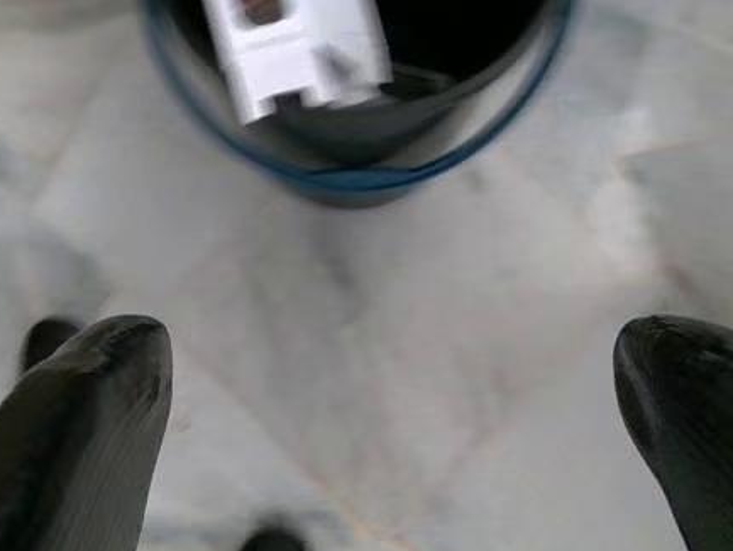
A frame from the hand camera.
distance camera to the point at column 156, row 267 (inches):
27
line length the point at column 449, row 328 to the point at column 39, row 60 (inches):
22
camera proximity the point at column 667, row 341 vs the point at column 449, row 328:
point at column 667, row 341
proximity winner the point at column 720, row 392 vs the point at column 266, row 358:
point at column 720, row 392
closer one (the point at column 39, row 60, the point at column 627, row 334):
point at column 627, row 334
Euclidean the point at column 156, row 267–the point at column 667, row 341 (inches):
26
